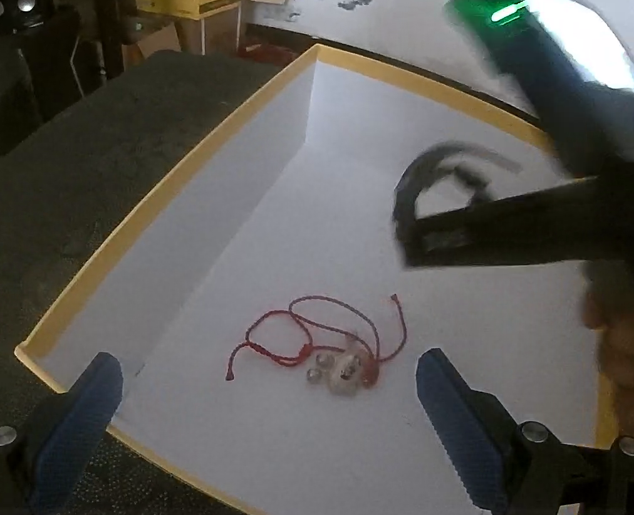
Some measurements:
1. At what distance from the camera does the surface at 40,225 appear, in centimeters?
about 25.4 centimeters
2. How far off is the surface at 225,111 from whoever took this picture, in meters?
about 0.391 meters
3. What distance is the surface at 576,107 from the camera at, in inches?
about 3.6 inches
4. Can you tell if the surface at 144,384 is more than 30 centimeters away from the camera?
no
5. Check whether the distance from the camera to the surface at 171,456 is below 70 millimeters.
no
